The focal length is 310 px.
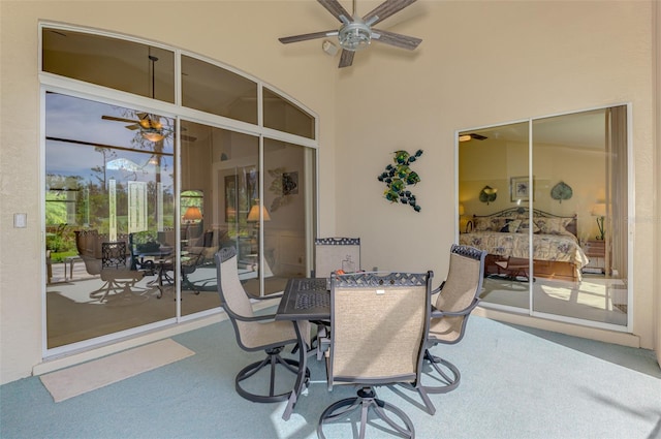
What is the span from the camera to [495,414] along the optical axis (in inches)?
85.7

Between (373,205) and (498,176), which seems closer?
(498,176)

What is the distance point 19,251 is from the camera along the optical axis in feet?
8.94

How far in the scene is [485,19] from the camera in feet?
13.8

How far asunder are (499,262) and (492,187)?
1.08 meters

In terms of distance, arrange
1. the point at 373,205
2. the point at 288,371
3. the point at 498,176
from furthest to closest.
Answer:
the point at 373,205 > the point at 498,176 > the point at 288,371

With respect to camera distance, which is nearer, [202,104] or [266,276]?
[202,104]

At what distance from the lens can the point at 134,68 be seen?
3443 millimetres

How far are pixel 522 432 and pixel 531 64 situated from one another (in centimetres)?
401

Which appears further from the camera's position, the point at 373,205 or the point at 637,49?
the point at 373,205

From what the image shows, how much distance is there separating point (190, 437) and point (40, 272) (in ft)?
7.14

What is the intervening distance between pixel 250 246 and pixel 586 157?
447cm

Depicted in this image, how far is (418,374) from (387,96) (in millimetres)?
4556

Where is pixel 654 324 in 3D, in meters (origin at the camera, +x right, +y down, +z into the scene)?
(3.33, 1.08, 3.20)

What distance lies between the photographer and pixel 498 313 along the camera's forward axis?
415cm

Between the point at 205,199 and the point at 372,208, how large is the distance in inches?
110

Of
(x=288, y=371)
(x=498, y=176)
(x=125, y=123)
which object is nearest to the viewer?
(x=288, y=371)

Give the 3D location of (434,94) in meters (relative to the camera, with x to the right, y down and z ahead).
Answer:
(1.58, -1.90, 4.73)

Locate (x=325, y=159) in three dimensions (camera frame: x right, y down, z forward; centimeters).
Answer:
(-9, -113, 585)

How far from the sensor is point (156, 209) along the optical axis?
12.1ft

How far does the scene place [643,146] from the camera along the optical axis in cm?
326

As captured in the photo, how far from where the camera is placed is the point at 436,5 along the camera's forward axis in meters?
4.54

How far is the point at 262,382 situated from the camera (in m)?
2.62
